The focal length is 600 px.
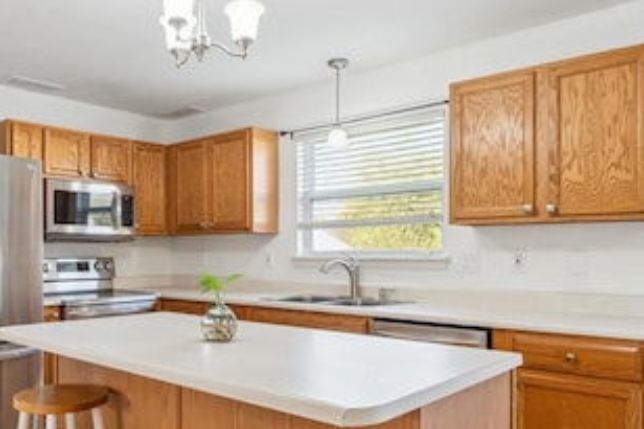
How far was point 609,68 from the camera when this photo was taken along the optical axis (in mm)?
3008

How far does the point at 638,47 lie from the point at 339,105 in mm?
1876

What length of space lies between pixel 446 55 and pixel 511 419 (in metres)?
2.54

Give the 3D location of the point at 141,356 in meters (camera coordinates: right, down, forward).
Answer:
(-0.52, 0.41, 1.64)

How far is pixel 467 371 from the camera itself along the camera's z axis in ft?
5.01

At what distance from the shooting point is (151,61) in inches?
147

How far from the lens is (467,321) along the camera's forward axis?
2.97m

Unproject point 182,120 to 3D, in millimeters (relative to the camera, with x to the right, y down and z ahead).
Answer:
(-1288, -849, 5384)

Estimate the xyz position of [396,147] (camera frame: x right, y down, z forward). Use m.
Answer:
(0.46, -0.43, 4.14)

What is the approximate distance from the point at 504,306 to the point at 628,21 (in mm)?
1546

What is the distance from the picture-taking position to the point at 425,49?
150 inches

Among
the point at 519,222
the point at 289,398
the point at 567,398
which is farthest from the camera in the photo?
the point at 519,222

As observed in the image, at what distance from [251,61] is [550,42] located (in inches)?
66.5

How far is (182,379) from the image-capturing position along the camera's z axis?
1443 mm

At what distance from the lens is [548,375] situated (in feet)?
9.05

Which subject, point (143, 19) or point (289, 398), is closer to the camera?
point (289, 398)

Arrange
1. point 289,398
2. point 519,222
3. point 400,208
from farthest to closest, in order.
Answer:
point 400,208, point 519,222, point 289,398

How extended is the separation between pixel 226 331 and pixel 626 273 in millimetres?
2184

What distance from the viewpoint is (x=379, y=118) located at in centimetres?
416

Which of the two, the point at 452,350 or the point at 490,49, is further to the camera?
the point at 490,49

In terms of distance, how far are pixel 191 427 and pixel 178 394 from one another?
116 mm

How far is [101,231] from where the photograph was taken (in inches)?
167
